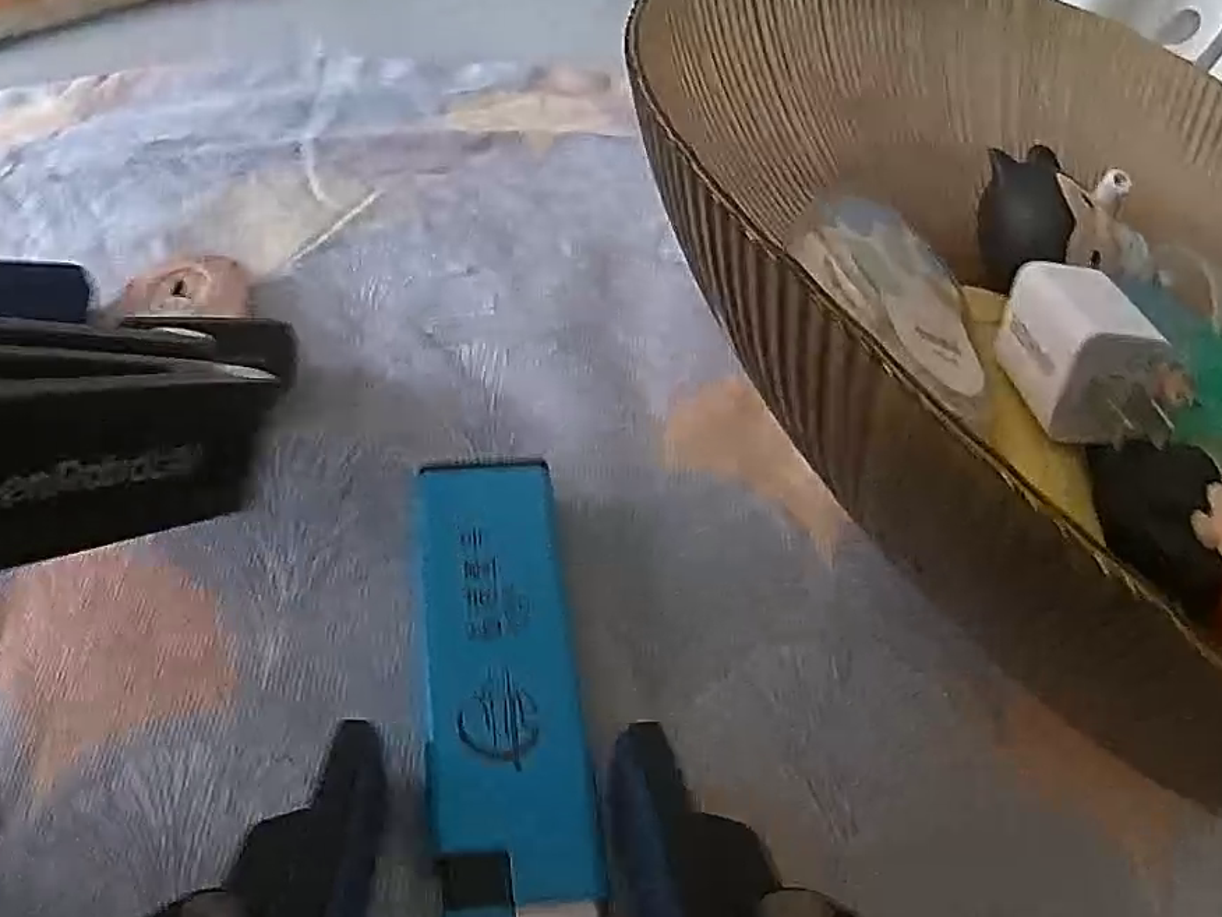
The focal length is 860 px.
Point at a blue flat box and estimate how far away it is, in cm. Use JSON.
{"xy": [502, 630], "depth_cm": 12.8}
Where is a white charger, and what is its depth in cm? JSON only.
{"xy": [1074, 344], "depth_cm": 13.3}
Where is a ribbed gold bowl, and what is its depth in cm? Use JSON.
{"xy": [830, 99], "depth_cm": 18.9}
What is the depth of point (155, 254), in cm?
20.7
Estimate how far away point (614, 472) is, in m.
0.164
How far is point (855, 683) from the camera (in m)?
0.136
